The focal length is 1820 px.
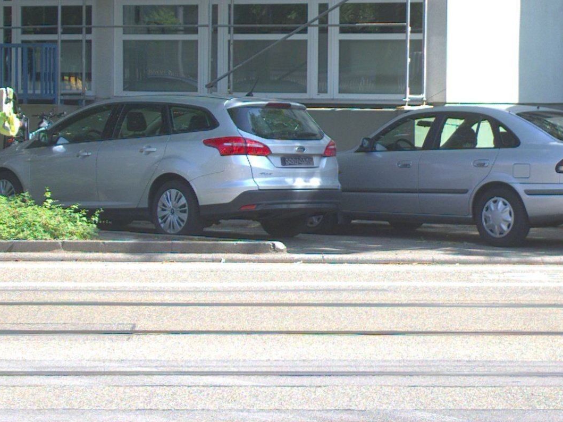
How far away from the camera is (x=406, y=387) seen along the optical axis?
9.52 metres

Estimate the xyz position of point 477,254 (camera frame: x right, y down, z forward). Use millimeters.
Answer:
(1930, 424, 17932)

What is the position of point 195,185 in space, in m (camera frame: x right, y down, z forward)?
(-0.86, -0.26, 18.24)

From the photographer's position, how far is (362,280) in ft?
49.4

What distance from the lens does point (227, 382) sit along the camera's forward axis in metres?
9.55

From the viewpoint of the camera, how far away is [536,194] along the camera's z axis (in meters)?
17.9

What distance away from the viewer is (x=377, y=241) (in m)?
19.8

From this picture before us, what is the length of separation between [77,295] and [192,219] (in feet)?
14.3

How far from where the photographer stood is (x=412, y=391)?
9339 millimetres

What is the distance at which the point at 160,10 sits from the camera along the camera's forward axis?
2851 cm

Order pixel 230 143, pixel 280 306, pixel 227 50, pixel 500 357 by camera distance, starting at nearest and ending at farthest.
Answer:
pixel 500 357
pixel 280 306
pixel 230 143
pixel 227 50

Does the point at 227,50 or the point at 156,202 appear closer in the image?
the point at 156,202

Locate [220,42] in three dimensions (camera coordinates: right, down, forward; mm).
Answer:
(-932, -2560, 27843)

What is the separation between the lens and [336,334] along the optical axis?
1158cm

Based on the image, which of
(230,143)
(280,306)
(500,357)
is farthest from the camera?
(230,143)

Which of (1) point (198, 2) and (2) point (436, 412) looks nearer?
(2) point (436, 412)

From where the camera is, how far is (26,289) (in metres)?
14.2

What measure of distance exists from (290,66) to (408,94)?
1857mm

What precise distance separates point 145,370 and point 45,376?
21.4 inches

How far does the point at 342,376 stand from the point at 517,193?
8.66m

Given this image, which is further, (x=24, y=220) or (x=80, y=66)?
(x=80, y=66)

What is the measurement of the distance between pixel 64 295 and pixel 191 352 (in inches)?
129

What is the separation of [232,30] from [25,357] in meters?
16.6
